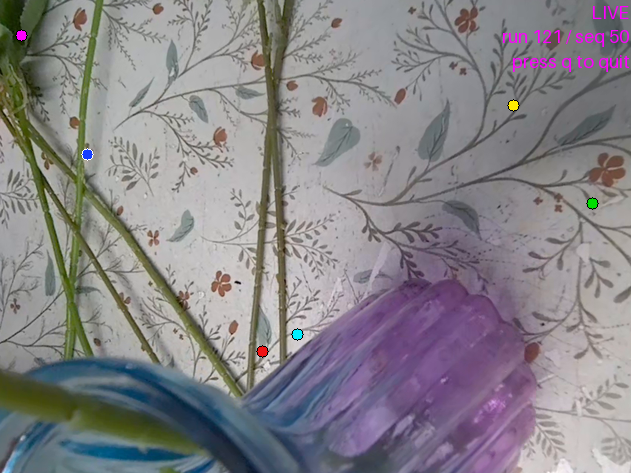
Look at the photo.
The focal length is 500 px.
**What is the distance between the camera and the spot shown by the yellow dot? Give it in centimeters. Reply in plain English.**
The spot shown by the yellow dot is at a depth of 26.0cm.

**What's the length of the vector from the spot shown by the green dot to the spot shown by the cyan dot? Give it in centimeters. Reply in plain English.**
The straight-line distance between the spot shown by the green dot and the spot shown by the cyan dot is 18.5cm.

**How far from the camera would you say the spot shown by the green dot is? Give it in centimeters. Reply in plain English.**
The z-distance from the camera to the spot shown by the green dot is 24.0cm.

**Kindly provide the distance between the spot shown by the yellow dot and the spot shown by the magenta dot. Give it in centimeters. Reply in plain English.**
The vector from the spot shown by the yellow dot to the spot shown by the magenta dot has a length of 37.4cm.

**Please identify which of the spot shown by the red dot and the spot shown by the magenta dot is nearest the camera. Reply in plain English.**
From the camera's viewpoint, the closer of the spot shown by the red dot and the spot shown by the magenta dot is the spot shown by the red dot.

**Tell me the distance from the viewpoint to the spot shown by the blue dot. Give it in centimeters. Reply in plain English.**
The image puts the spot shown by the blue dot at a depth of 41.3cm.

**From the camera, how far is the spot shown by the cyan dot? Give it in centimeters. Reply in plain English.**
The distance between the lens and the spot shown by the cyan dot is 31.9cm.

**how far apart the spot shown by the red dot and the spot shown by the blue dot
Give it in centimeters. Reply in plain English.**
The distance of the spot shown by the red dot from the spot shown by the blue dot is about 20.8cm.

